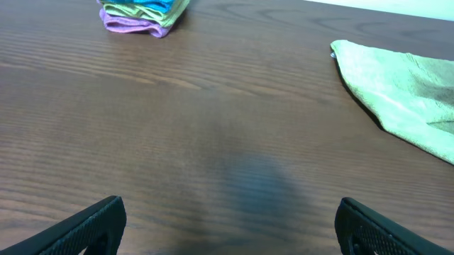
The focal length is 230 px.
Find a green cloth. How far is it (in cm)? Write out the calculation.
Position in the image: (125, 10)
Endpoints: (109, 14), (182, 13)
Size in the image = √((182 − 109)² + (14 − 13)²) = 73 px
Physical size ≈ 11.1 cm
Depth = focal length × physical size ÷ size in the image = 230 × 11.1 ÷ 73 = 35.0 cm
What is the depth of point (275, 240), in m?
0.20
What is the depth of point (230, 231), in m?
0.20
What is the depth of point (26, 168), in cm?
21.4
